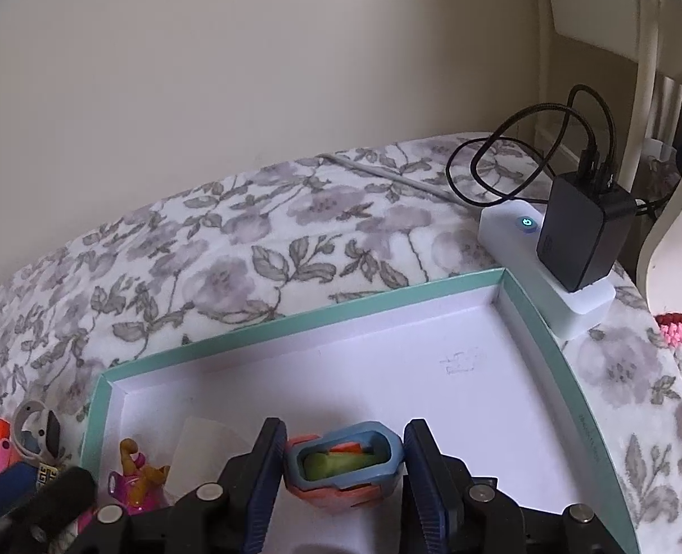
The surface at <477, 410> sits 16.8 cm from the camera.
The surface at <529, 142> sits 43.8 cm from the camera.
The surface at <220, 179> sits 44.4 cm from the camera.
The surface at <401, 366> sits 19.7 cm from the camera.
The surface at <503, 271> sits 20.1 cm from the camera.
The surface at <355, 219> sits 31.0 cm from the camera.
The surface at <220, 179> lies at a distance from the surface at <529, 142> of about 44.7 cm.
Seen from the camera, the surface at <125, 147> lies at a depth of 40.1 cm.
